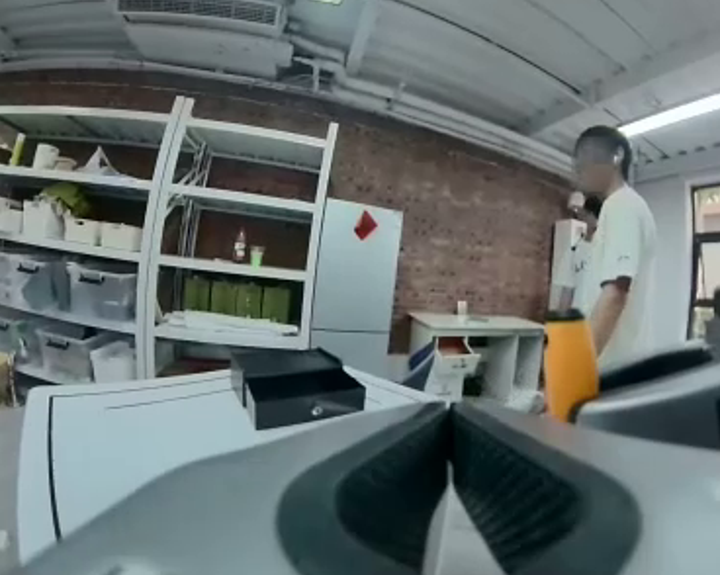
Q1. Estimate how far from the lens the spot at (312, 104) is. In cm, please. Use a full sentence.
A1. From the lens, the spot at (312, 104) is about 244cm away.

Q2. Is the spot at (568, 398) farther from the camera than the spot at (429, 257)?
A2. no

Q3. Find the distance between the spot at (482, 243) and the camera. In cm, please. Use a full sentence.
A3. In camera coordinates, the spot at (482, 243) has a depth of 285cm.

